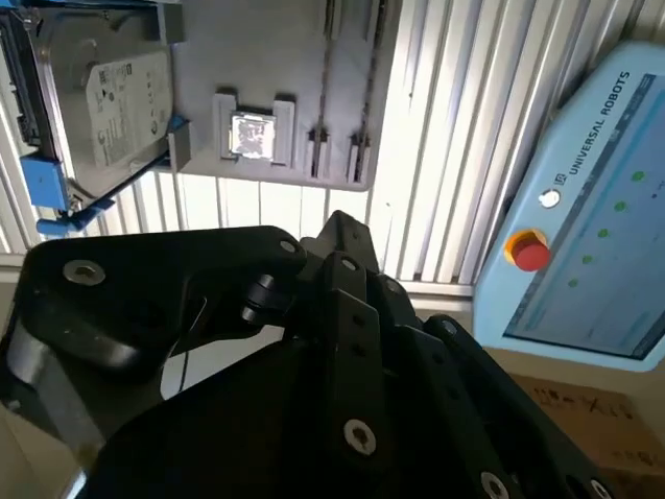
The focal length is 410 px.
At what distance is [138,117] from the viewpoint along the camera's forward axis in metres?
0.28

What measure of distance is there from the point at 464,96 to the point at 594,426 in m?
1.32

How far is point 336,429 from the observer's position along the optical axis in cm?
6.2

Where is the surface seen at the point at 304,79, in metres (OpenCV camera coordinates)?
(-0.022, -0.134, 0.325)

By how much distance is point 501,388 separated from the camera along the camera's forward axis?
0.10 meters

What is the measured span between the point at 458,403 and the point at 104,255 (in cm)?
7.3

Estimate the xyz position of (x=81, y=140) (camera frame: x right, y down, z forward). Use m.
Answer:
(-0.135, -0.059, 0.220)

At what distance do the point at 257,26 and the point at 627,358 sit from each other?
0.49 meters

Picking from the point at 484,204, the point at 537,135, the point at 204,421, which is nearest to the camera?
the point at 204,421

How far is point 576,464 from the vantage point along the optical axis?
8.1cm

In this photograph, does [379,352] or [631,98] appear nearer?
[379,352]

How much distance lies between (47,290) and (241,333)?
48 mm

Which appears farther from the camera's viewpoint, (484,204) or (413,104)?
(484,204)

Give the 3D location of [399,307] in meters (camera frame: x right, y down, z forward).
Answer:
(0.019, 0.016, 0.115)

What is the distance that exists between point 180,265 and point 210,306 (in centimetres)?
1.5

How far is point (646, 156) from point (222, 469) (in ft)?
1.32

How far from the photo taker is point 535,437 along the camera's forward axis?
0.275ft

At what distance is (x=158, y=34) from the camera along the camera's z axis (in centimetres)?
29.0

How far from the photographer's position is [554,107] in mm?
342

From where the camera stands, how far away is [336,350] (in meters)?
0.08

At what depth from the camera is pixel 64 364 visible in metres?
0.07

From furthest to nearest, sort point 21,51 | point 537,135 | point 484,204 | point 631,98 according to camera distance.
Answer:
point 484,204, point 537,135, point 631,98, point 21,51

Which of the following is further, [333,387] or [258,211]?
[258,211]
